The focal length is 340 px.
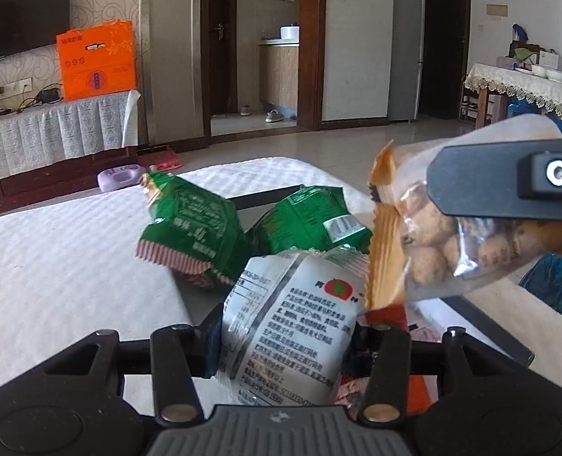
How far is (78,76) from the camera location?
4.553 ft

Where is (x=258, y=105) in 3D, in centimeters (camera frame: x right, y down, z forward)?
(-24.8, -136.2, 364.6)

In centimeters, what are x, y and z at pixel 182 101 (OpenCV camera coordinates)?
(-65.4, -84.5, 210.5)

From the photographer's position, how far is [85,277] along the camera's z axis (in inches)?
11.62

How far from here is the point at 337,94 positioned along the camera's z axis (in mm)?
2732

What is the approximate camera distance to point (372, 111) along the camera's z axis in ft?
9.875

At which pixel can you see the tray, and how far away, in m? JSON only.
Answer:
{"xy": [484, 324], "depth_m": 0.195}

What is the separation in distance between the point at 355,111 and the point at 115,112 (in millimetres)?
2088

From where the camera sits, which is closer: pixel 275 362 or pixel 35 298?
pixel 275 362

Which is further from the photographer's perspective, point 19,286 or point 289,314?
point 19,286

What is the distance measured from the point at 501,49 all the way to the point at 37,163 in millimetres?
4563

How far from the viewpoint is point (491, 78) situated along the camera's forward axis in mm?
1925

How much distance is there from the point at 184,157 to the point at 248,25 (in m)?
2.017

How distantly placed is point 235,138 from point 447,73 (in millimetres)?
3028

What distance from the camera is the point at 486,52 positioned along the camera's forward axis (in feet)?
10.522

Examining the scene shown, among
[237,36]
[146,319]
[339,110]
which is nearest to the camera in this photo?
[146,319]

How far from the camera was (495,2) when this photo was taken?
2.807 metres

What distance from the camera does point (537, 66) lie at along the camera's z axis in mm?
1720
